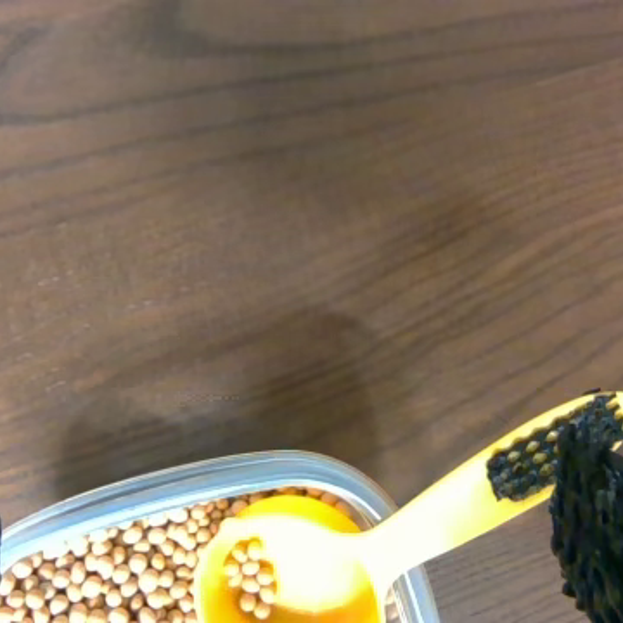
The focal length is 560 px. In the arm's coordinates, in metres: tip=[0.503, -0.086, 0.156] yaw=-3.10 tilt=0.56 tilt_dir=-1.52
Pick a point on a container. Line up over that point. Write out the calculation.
Container: pixel (227, 476)
Spot straight below the gripper: (257, 451)
Offset right in the picture ≈ -0.010 m
Offset up in the picture ≈ -0.008 m
Picture right, in the arm's axes = (cos(yaw), sin(yaw)) = (cos(-3.10), sin(-3.10)) = (-0.999, -0.042)
Picture up, in the arm's axes = (-sin(yaw), cos(yaw)) = (0.042, -0.999)
Move = offset right * picture right + offset up * picture up = -0.010 * (-0.999, -0.042) + (-0.008) * (0.042, -0.999) = (0.010, 0.008) m
Target = tip + move = (0.503, -0.086) + (0.010, 0.008) = (0.513, -0.078) m
Length of the move = sqrt(0.010^2 + 0.008^2) = 0.013 m
Lined up to begin with (within 0.02 m)? 0.013 < 0.02, so yes
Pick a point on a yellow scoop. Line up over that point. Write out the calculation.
Yellow scoop: pixel (338, 563)
Spot straight below the gripper: (257, 451)
Offset right in the picture ≈ 0.026 m
Offset up in the picture ≈ -0.034 m
Picture right, in the arm's axes = (cos(yaw), sin(yaw)) = (cos(-3.10), sin(-3.10)) = (-0.999, -0.042)
Picture up, in the arm's axes = (-sin(yaw), cos(yaw)) = (0.042, -0.999)
Move = offset right * picture right + offset up * picture up = 0.026 * (-0.999, -0.042) + (-0.034) * (0.042, -0.999) = (-0.027, 0.033) m
Target = tip + move = (0.503, -0.086) + (-0.027, 0.033) = (0.476, -0.053) m
Length of the move = sqrt((-0.027)^2 + 0.033^2) = 0.043 m
Lined up to begin with (within 0.02 m)? 0.043 >= 0.02, so no
